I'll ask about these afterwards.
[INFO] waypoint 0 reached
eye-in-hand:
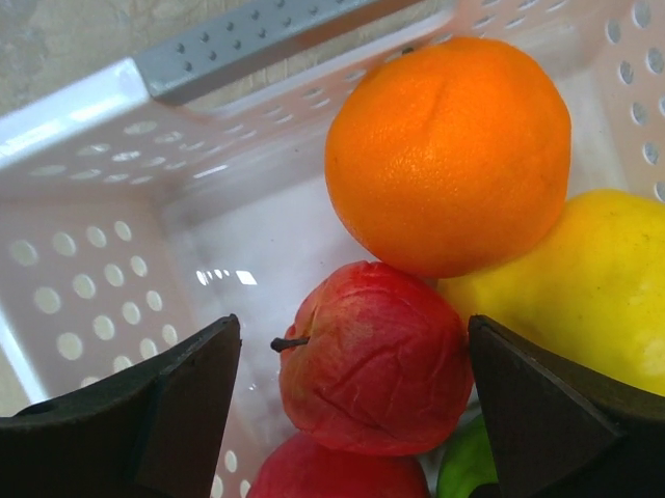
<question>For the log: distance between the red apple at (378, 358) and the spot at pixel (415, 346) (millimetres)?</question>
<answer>From the red apple at (378, 358) to the spot at pixel (415, 346) it is 12 millimeters.</answer>
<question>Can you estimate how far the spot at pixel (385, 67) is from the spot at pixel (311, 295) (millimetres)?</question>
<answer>Measured point to point, the spot at pixel (311, 295) and the spot at pixel (385, 67) are 76 millimeters apart.</answer>
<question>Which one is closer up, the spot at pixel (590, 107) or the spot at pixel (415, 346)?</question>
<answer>The nearer to the camera, of the spot at pixel (590, 107) and the spot at pixel (415, 346), is the spot at pixel (415, 346).</answer>
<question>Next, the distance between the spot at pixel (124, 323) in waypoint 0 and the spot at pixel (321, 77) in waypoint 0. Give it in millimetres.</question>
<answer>A string stretched from the spot at pixel (124, 323) in waypoint 0 to the spot at pixel (321, 77) in waypoint 0 would measure 106 millimeters.</answer>
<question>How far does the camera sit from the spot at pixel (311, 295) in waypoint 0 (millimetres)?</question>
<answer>By my estimate, the spot at pixel (311, 295) in waypoint 0 is 155 millimeters from the camera.</answer>
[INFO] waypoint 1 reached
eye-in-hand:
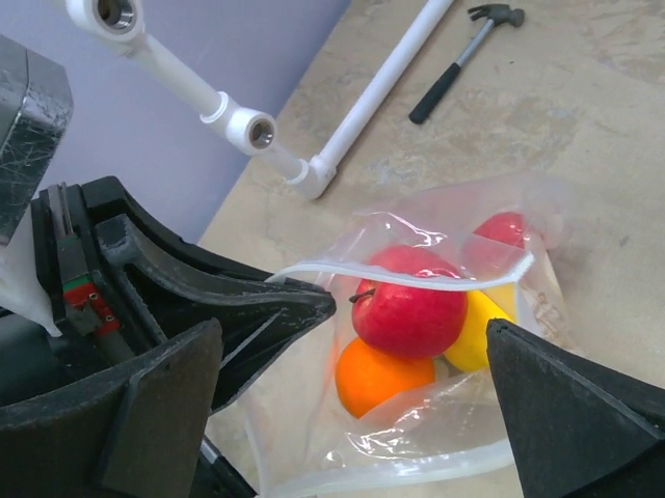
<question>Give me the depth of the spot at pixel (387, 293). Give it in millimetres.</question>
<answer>The camera sees the spot at pixel (387, 293) at a depth of 287 millimeters.</answer>
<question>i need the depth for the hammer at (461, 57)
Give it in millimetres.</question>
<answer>The camera sees the hammer at (461, 57) at a depth of 506 millimeters.</answer>
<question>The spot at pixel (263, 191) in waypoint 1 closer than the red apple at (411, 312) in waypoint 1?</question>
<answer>nope</answer>
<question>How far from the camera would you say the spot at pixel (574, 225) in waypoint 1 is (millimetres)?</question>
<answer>The distance between the lens and the spot at pixel (574, 225) in waypoint 1 is 381 millimeters.</answer>
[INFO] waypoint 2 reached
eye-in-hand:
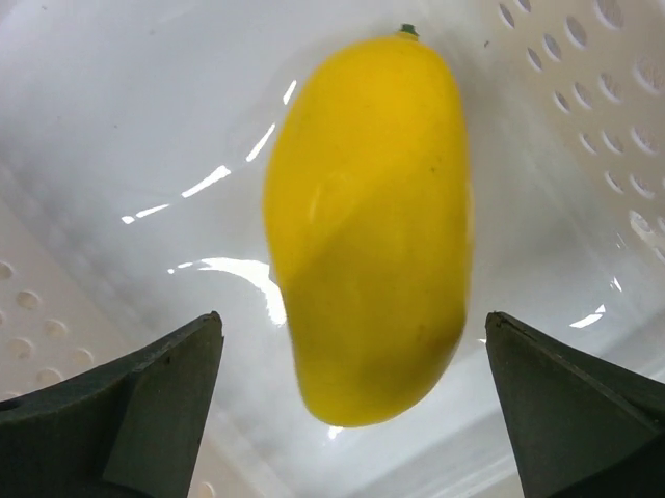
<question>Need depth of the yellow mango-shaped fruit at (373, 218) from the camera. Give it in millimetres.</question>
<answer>By my estimate, the yellow mango-shaped fruit at (373, 218) is 116 millimeters from the camera.</answer>
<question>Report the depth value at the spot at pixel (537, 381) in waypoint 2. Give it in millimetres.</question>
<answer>The scene depth at the spot at pixel (537, 381) in waypoint 2 is 107 millimeters.</answer>
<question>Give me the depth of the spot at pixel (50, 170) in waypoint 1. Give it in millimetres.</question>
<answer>By my estimate, the spot at pixel (50, 170) in waypoint 1 is 508 millimeters from the camera.</answer>
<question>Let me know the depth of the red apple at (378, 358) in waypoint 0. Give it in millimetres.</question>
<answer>The distance from the camera to the red apple at (378, 358) in waypoint 0 is 133 millimeters.</answer>
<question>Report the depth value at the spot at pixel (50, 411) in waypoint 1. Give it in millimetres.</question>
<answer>The camera sees the spot at pixel (50, 411) in waypoint 1 at a depth of 76 millimeters.</answer>
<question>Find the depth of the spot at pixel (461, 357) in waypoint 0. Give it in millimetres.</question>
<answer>The camera is separated from the spot at pixel (461, 357) in waypoint 0 by 143 millimeters.</answer>
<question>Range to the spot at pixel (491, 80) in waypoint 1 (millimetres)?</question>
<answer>Relative to the camera, the spot at pixel (491, 80) in waypoint 1 sits at a depth of 483 millimeters.</answer>
